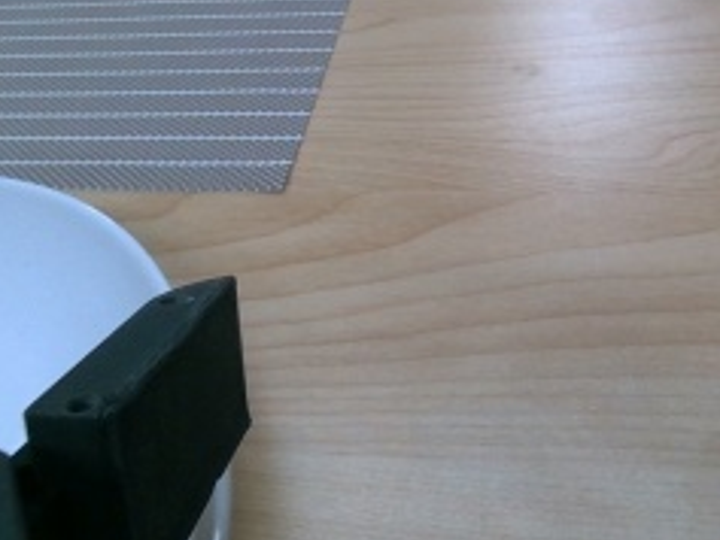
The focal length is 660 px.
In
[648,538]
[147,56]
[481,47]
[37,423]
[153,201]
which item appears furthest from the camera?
[147,56]

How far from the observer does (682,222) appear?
0.18 m

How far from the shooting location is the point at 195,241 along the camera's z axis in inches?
8.19

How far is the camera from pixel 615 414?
0.488 ft

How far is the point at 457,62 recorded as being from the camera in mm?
240

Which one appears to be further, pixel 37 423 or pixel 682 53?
pixel 682 53

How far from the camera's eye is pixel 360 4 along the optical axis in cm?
27.5

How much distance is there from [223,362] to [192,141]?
160 millimetres

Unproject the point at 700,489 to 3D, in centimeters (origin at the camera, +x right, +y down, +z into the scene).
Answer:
(7.4, 4.8, 13.5)

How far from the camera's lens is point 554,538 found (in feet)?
0.45

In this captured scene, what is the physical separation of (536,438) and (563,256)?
0.178 ft

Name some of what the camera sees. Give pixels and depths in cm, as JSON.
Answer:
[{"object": "placemat", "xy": [59, 47], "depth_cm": 29.1}]

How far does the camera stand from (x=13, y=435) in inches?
6.70

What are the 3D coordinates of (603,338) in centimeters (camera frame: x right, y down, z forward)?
(6.2, 1.7, 16.1)

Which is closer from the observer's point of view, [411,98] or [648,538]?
[648,538]

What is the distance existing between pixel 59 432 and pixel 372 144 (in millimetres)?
166

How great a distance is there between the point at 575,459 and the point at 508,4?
18.8cm

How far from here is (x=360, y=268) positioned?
19.0 centimetres
